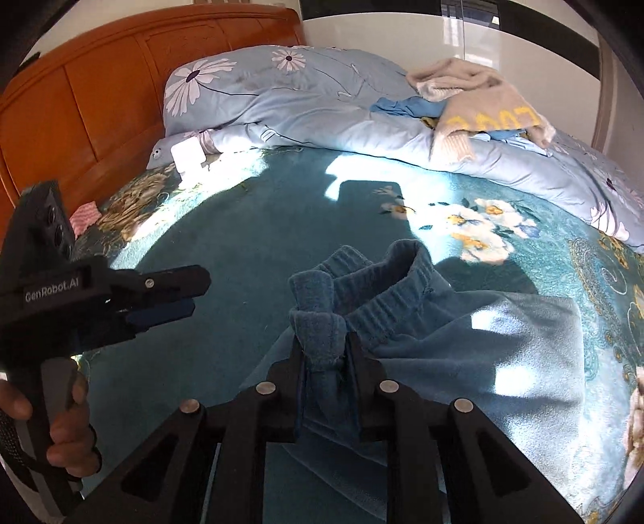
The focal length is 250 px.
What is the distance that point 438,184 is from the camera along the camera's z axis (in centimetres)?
32.2

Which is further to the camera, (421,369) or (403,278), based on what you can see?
(403,278)

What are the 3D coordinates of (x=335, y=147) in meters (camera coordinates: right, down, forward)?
(0.026, -0.236, 0.406)

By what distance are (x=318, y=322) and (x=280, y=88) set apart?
1.792ft

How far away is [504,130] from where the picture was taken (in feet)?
0.980

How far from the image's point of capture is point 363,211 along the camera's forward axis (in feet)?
0.962

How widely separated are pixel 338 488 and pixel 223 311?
176 millimetres

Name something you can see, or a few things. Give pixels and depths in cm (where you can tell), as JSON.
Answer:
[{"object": "light blue flowered duvet", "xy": [322, 105], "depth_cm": 39.6}, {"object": "wooden headboard", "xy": [101, 89]}, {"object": "teal floral blanket", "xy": [250, 242], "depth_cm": 27.8}, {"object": "beige sweater", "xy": [479, 97], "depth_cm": 29.6}]

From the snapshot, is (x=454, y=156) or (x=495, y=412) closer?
(x=495, y=412)

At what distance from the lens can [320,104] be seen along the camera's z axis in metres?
0.398

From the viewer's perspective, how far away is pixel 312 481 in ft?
0.381

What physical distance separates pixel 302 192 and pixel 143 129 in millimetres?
648

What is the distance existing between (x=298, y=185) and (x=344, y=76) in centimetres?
73.3

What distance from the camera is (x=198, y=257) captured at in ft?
0.890

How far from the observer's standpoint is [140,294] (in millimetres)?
104

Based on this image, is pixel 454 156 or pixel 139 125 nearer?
pixel 454 156

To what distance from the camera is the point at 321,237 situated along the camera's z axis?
26.9 centimetres

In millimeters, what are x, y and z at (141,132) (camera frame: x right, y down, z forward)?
(-558, -447, 513)
